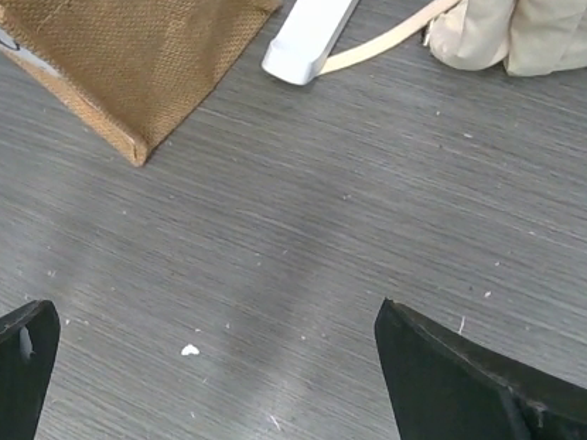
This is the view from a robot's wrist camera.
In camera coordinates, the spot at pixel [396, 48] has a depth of 0.35 m.
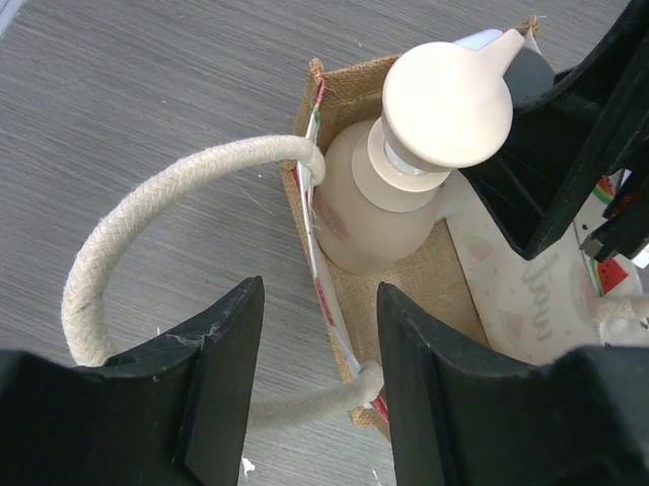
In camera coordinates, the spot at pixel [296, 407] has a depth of 0.15 m.
